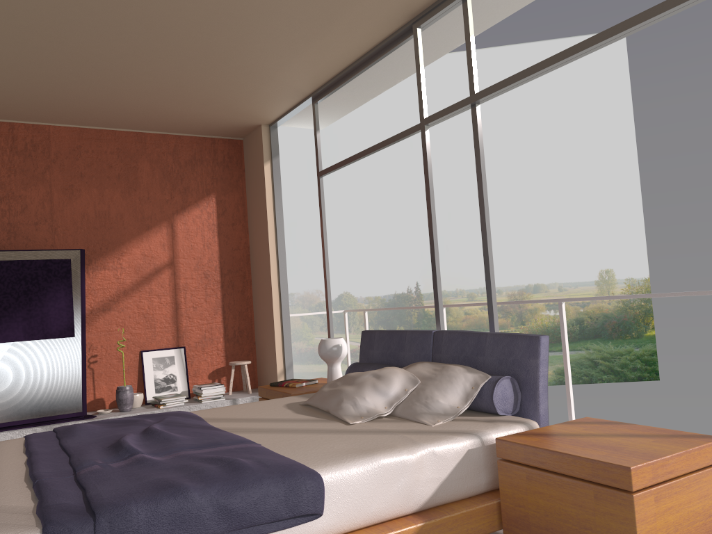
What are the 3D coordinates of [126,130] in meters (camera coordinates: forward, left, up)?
(6.53, 2.43, 1.45)

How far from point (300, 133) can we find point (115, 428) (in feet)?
71.9

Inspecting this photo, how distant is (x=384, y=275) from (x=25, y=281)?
18332mm

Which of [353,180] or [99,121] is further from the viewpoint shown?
[353,180]

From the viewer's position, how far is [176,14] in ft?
13.5

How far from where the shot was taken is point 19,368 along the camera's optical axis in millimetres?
5442

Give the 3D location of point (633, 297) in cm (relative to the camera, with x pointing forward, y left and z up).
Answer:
(384, -173, -19)

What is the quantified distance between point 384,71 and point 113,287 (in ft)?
11.4

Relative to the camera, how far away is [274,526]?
2.09 meters

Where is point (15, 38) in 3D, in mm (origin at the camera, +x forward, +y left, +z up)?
(4294, 2370, 1591)

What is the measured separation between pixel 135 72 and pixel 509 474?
427 centimetres

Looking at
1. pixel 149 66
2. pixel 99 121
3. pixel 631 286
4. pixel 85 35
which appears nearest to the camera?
pixel 85 35

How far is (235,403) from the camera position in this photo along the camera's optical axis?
20.6 ft

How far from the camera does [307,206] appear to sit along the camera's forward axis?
24.0 m

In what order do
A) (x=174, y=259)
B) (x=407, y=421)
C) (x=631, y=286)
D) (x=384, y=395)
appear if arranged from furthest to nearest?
(x=631, y=286) > (x=174, y=259) > (x=384, y=395) > (x=407, y=421)

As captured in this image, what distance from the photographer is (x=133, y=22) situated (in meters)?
4.18

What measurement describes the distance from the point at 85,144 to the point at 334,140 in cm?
1816

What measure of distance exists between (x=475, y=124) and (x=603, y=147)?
20.4m

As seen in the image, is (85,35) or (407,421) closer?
(407,421)

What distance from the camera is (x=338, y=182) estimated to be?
78.4 ft

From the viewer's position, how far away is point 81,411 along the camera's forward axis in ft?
18.5

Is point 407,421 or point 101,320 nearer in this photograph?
point 407,421

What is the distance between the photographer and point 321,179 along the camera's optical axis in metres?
5.86
